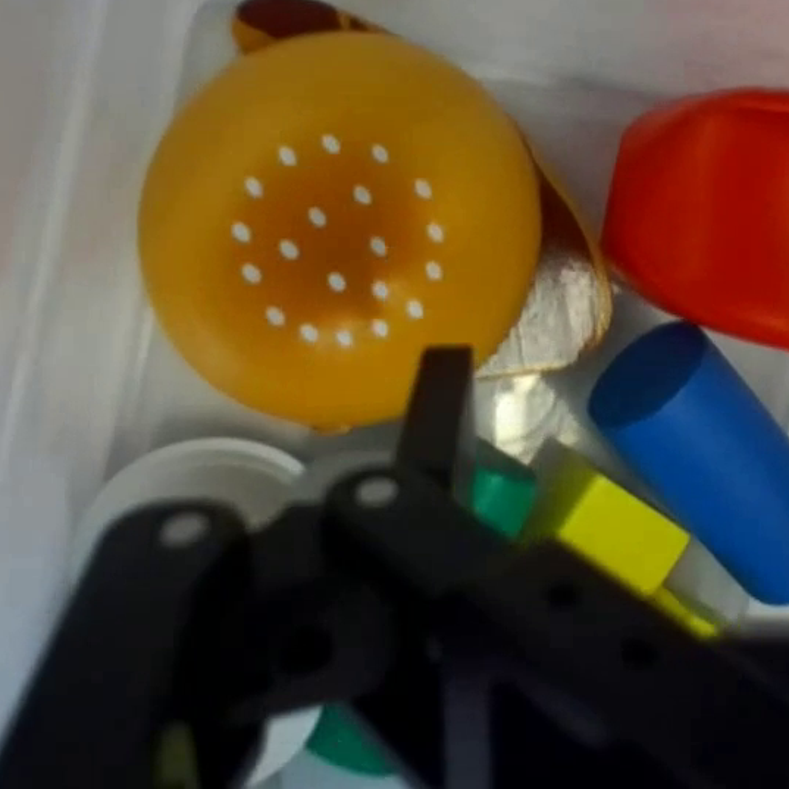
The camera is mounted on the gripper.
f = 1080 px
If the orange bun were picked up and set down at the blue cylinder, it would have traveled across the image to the right.
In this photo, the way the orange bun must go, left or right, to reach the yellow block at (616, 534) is right.
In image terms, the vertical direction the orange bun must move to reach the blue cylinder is down.
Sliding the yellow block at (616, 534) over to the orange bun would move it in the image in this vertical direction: up.
